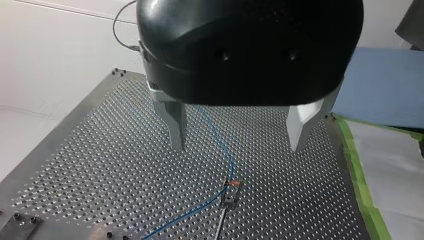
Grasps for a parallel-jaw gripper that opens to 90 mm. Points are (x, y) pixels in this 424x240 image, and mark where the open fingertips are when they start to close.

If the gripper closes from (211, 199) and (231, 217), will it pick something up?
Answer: No

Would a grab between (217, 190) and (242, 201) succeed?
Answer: Yes

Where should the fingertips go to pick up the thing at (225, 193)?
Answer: [[220, 186], [239, 203]]

